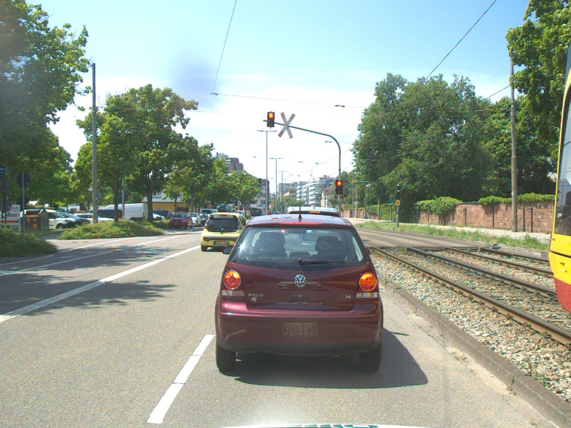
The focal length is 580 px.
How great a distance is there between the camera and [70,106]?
26414 mm

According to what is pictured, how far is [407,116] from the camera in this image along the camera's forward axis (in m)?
70.0

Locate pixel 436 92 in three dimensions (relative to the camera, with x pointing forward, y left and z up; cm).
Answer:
(6936, -1840, 1400)

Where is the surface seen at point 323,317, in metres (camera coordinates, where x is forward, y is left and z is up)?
(5.10, -0.33, -0.87)

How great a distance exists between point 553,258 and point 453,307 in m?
3.11

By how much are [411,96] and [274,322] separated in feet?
220

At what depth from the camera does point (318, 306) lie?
5154 millimetres

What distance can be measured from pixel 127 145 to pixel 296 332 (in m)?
37.2

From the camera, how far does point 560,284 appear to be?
6233 mm

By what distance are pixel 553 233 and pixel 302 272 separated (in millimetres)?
3202

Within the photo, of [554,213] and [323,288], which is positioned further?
[554,213]

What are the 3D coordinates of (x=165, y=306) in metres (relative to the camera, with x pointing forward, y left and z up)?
(9.18, 1.89, -1.40)

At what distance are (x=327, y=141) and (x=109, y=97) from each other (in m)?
16.7

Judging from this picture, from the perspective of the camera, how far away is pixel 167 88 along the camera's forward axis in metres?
50.1

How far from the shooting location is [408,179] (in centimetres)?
6773

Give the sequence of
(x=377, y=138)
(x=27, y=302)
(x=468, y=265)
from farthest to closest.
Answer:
(x=377, y=138) → (x=468, y=265) → (x=27, y=302)

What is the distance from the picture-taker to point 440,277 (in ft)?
42.9

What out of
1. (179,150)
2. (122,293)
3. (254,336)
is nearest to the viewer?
(254,336)

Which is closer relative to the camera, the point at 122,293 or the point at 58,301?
the point at 58,301

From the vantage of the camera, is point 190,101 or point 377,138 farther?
point 377,138

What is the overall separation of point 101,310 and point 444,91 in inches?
2678

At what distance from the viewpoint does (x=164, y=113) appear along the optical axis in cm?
5473

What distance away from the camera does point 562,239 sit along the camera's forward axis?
6108 millimetres
